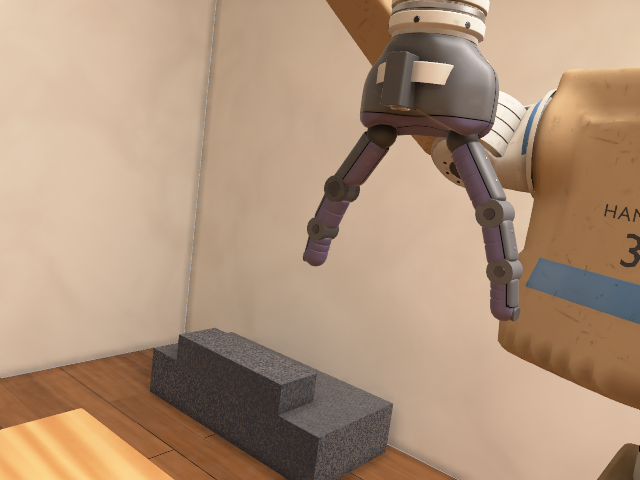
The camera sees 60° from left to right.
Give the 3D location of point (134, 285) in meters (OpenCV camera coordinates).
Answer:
(-0.833, 0.204, 2.501)

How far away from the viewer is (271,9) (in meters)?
2.32

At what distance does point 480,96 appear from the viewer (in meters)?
0.32

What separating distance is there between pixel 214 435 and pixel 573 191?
1.66 m

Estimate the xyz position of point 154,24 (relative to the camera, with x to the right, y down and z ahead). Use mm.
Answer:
(-694, -904, 2336)

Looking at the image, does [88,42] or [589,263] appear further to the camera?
[88,42]

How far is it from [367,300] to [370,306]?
0.081 ft

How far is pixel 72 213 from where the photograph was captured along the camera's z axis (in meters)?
2.22

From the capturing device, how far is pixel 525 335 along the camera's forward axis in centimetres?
58.2

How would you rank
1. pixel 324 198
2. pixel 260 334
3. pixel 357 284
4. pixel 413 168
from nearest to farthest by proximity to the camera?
pixel 324 198
pixel 413 168
pixel 357 284
pixel 260 334

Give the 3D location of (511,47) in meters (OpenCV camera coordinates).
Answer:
(0.577, -0.580, 1.679)

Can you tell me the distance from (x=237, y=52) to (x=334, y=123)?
663 mm

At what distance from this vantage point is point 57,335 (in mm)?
2271

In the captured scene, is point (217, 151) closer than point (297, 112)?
No

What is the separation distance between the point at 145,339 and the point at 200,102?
1.13m

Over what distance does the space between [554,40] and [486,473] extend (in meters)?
1.33

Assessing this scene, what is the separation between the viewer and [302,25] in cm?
221.3

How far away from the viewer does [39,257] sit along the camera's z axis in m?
2.16

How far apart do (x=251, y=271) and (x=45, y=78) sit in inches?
43.02

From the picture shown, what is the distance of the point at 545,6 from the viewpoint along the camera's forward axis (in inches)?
63.47

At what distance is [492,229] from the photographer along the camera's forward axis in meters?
0.32

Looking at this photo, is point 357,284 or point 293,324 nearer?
point 357,284

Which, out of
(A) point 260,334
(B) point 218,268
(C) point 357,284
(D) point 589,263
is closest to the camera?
(D) point 589,263
